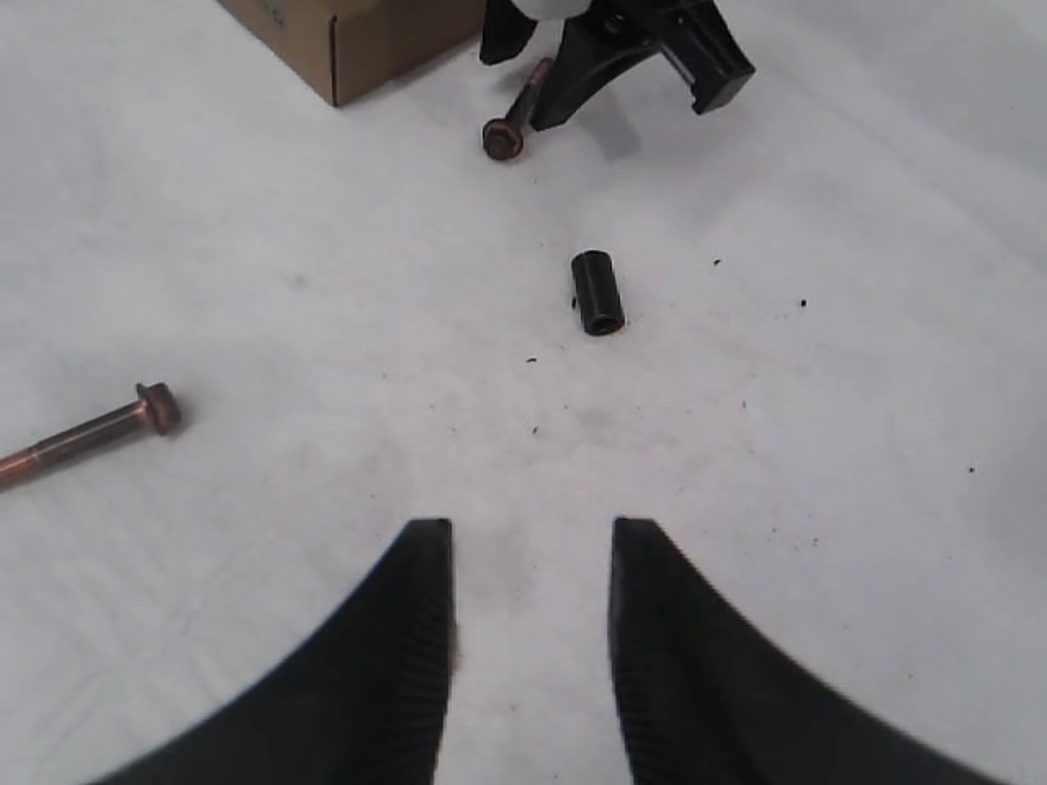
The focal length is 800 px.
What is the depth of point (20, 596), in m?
0.26
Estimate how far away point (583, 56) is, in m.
0.32
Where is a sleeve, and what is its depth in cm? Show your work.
Location: (599, 293)
Edge pixels: (585, 252), (604, 334)
Apparent span = √((604 − 585)² + (334 − 252)²) = 84 px
Actual span ≈ 3.6 cm
Distance = focal length × actual span / apparent span = 800 × 3.6 / 84 = 34.3 cm
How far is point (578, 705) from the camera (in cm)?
27.4
